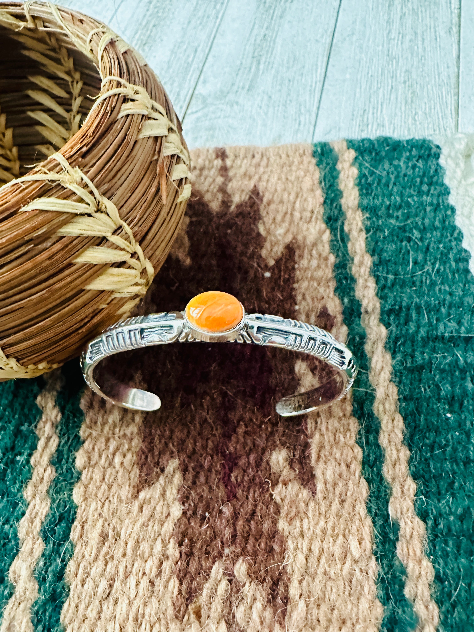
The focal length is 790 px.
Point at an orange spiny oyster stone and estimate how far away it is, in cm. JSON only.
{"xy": [214, 312], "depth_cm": 17.5}
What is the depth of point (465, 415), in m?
0.21
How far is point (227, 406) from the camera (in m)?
0.21
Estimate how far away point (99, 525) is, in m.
0.20
